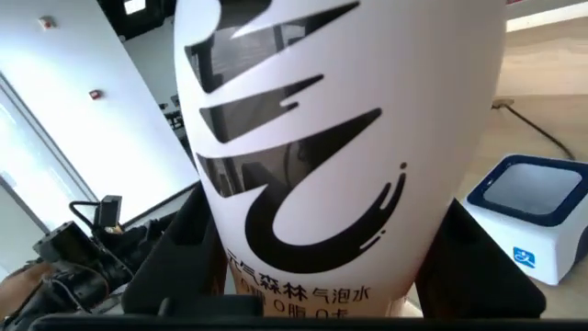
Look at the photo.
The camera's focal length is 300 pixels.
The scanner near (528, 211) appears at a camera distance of 28.3 cm.
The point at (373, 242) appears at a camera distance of 6.7 cm.
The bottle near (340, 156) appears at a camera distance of 5.7 cm.
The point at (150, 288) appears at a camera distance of 6.8 cm.
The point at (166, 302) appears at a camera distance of 6.3 cm.
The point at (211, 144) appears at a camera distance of 6.3 cm.
